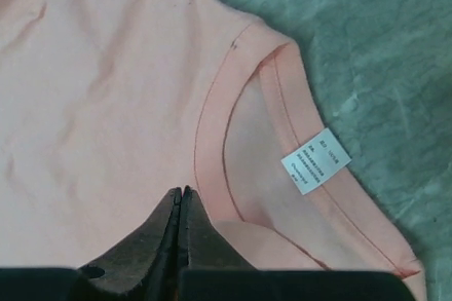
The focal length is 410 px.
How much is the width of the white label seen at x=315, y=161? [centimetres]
About 2.5 centimetres, judging by the image.
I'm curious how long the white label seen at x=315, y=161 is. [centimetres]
Somewhere around 3.5 centimetres.
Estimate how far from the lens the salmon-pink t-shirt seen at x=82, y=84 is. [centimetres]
Depth: 29.0 centimetres.
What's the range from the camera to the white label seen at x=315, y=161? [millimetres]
About 241 millimetres from the camera.
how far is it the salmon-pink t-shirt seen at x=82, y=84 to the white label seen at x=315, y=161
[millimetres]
Close to 169 millimetres.
